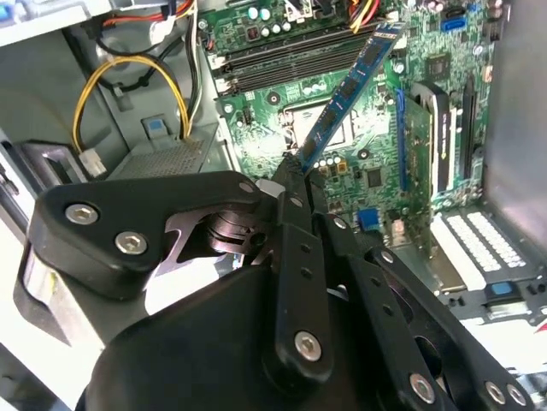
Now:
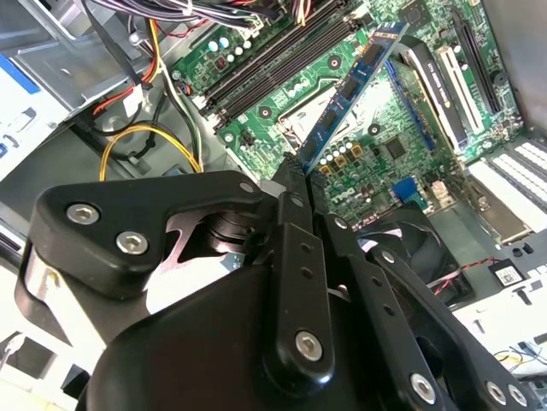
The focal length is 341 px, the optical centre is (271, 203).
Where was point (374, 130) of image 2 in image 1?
[363, 155]
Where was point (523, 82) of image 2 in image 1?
[494, 162]
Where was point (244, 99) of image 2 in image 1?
[260, 78]
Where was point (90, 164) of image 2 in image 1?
[70, 79]
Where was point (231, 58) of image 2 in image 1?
[265, 32]
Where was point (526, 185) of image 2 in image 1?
[470, 248]
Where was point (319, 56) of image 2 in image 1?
[345, 67]
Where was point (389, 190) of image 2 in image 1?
[353, 214]
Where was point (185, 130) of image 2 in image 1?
[188, 83]
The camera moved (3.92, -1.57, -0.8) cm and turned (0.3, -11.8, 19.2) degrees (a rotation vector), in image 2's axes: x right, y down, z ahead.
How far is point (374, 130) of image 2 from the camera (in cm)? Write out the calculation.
Same point in image 1: (363, 155)
Lens distortion: small
Without the rotation = (363, 155) rotated by (-0.3, 11.8, -19.2) degrees = (419, 111)
Shift in x = 419 - 374 = 45 px
Pixels from centre = 419 - 271 = 148 px
Depth = (focal length * move right - pixels from centre * move ahead) / shift = (341 * 3.92 - 148 * (-0.8)) / 45 = (1336.72 - (-118.4)) / 45 = 1455.12 / 45 = 32.3 cm
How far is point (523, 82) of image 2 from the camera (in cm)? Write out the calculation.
Same point in image 1: (494, 162)
Lens distortion: small
Without the rotation = (494, 162) rotated by (-0.3, 11.8, -19.2) degrees = (577, 61)
Shift in x = 577 - 523 = 54 px
Pixels from centre = 577 - 271 = 306 px
Depth = (focal length * move right - pixels from centre * move ahead) / shift = (341 * 3.92 - 306 * (-0.8)) / 54 = (1336.72 - (-244.8)) / 54 = 1581.52 / 54 = 29.3 cm
